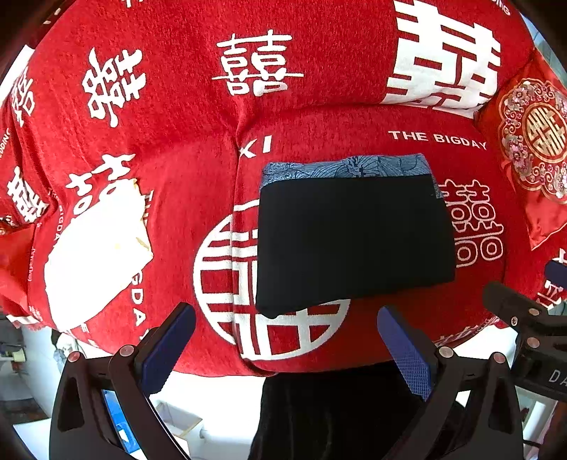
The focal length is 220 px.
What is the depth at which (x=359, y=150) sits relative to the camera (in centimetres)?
37.7

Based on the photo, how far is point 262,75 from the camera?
320 mm

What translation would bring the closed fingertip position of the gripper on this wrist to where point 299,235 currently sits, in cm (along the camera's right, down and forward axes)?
(1.9, -4.0, 13.8)

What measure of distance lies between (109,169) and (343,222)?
64.3 centimetres

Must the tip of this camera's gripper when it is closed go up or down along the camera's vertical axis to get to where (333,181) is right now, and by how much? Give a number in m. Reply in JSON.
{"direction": "up", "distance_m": 0.112}

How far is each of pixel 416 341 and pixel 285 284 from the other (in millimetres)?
198

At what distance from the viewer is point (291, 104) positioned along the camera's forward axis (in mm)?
396

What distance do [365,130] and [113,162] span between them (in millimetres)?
651

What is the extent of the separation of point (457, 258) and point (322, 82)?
1.319ft

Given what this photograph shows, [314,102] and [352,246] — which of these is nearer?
[352,246]

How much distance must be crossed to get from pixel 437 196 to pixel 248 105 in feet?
1.25

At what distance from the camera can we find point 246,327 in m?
0.33

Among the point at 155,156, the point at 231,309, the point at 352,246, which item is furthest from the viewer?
the point at 155,156

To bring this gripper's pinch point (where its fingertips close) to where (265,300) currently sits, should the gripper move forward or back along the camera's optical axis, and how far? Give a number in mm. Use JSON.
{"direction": "forward", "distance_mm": 136}

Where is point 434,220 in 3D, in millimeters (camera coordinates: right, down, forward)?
(202, -26, 243)

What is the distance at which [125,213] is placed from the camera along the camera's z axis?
40.6cm

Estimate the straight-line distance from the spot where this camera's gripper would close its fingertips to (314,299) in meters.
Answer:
0.13

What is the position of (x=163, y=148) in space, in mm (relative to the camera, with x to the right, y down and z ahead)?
(-306, -230, 454)

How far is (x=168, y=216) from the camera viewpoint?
39.3cm

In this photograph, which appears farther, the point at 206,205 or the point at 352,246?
the point at 206,205

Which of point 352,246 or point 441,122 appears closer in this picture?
point 352,246

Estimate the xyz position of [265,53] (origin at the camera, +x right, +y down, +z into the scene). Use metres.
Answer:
(-0.036, -0.340, 0.290)

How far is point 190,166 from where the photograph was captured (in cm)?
43.3

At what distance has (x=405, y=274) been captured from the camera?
23.6cm

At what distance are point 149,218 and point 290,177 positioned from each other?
0.32m

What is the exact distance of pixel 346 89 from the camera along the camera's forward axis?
1.136 feet

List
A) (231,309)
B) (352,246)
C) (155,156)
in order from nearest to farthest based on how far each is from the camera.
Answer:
(352,246) < (231,309) < (155,156)
